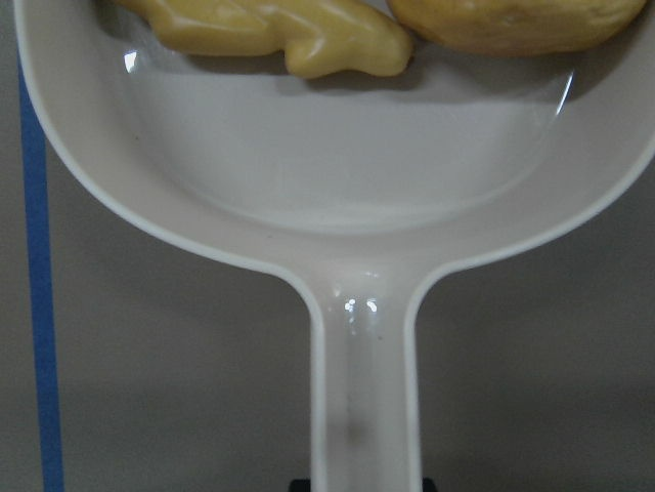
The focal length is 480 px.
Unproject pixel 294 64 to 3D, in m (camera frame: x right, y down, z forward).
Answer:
(-0.013, -0.069, 0.178)

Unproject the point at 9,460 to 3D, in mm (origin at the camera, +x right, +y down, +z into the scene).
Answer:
(-153, 102, 227)

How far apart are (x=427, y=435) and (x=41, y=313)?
188 millimetres

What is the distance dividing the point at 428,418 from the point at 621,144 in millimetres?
143

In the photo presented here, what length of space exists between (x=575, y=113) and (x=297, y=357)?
6.13 inches

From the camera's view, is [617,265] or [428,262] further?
[617,265]

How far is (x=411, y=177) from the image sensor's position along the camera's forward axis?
198mm

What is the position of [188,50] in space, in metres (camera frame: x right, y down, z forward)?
(-0.054, -0.076, 0.183)

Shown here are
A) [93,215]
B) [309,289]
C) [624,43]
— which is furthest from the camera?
[93,215]

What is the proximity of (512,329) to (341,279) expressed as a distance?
0.105 m

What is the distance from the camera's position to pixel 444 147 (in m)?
0.198

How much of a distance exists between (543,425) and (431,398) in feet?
0.186

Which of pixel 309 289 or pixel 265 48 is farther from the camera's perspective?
pixel 265 48

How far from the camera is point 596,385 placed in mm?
226

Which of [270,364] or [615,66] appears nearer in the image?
[615,66]

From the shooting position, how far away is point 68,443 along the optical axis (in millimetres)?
226

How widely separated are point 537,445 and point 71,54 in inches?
10.28

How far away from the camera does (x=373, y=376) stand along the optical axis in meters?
0.147

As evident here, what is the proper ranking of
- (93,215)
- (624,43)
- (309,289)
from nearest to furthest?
(309,289)
(624,43)
(93,215)

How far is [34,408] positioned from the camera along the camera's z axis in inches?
8.79

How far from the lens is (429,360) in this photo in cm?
22.2

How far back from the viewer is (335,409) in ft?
0.472

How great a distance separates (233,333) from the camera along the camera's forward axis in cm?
21.9
